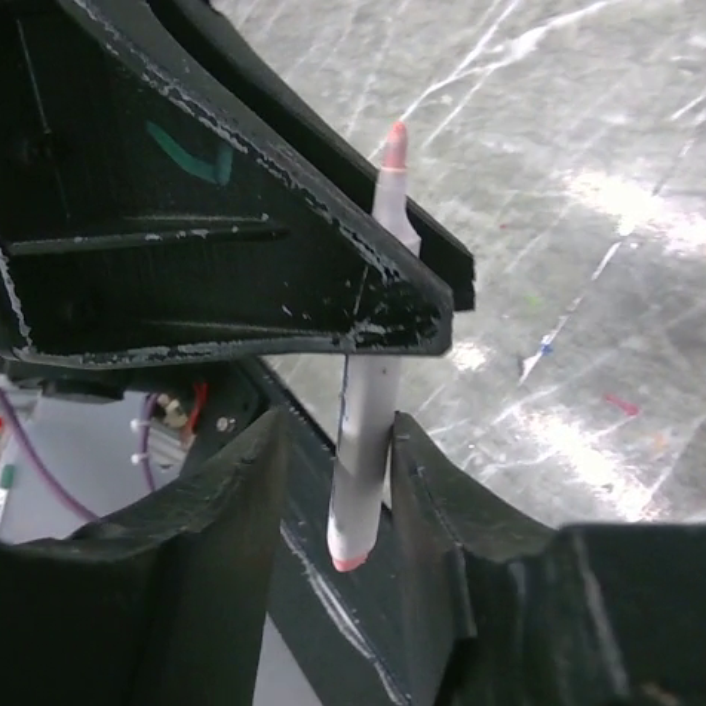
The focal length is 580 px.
The lateral move that lines the hand up with the white pen at column 370, row 378 is 0.8 cm to the right.
